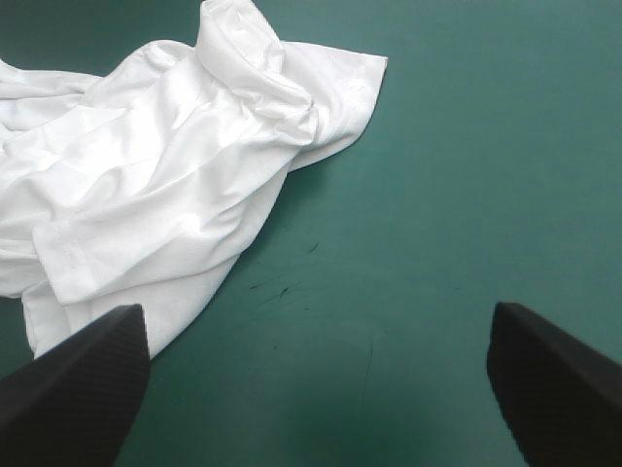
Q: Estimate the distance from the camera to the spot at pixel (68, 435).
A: It's about 8.7 centimeters away.
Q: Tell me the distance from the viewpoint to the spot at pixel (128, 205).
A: The depth is 27.3 centimeters.
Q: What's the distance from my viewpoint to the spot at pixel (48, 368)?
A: I'd say 8.8 centimeters.
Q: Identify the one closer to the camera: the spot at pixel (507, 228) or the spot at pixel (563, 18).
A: The spot at pixel (507, 228) is closer to the camera.
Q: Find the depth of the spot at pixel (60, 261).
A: Around 26.9 centimeters.
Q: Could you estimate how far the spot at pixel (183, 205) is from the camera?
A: Estimated at 28.3 centimeters.
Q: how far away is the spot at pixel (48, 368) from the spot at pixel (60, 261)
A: Estimated: 20.2 centimeters.
